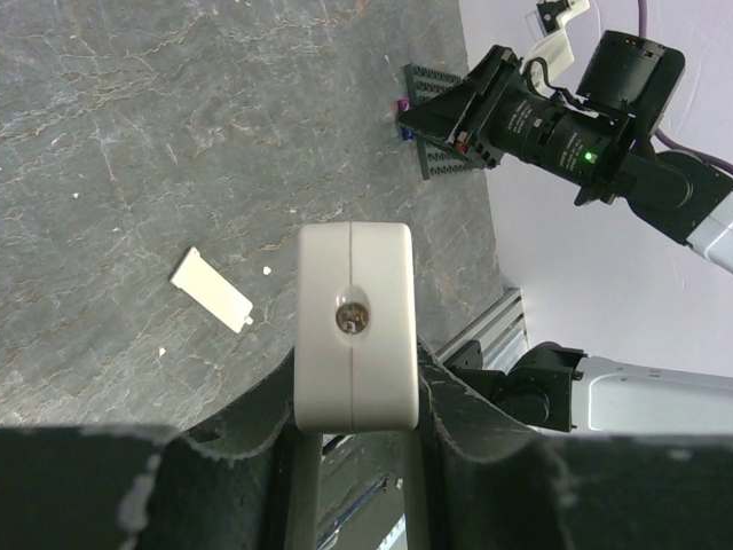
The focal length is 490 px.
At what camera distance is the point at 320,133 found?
418 mm

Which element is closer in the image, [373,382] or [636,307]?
[373,382]

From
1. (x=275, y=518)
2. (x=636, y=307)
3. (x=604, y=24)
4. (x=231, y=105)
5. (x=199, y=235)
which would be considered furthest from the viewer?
(x=636, y=307)

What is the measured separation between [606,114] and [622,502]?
0.436 meters

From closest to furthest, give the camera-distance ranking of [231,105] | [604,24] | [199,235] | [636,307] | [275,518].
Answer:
[275,518] → [199,235] → [231,105] → [604,24] → [636,307]

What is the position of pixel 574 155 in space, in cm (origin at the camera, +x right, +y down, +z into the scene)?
(17.5, -10.1, 41.4)

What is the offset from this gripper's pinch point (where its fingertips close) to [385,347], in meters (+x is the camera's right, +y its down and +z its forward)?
(0.004, -0.008, -0.072)

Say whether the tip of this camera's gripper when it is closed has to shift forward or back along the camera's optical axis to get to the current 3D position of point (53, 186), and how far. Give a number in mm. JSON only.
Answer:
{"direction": "forward", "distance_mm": 95}

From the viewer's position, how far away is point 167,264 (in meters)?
0.293

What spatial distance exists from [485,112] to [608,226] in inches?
14.36

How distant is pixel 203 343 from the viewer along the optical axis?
1.017 ft

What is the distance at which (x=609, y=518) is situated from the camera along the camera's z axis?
0.031 m

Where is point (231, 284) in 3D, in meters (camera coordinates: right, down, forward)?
(-0.090, 0.006, 0.331)

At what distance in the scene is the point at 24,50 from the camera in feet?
0.777

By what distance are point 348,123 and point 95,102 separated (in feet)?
0.768

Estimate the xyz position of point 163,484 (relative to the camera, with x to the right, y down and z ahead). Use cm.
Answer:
(-1.6, 1.7, 3.9)

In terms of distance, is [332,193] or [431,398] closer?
[431,398]

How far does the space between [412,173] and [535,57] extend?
0.546 feet

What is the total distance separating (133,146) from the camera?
11.02 inches

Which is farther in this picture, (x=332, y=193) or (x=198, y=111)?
(x=332, y=193)

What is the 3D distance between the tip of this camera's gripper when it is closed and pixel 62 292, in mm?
178

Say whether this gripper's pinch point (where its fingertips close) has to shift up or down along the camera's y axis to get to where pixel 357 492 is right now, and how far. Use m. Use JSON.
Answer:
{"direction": "down", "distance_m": 0.167}

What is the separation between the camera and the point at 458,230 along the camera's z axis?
637 mm

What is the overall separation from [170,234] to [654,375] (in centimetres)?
42.2

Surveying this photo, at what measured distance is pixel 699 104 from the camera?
0.618m

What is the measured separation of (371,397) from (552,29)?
0.476 meters

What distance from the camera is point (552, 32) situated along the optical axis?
447mm
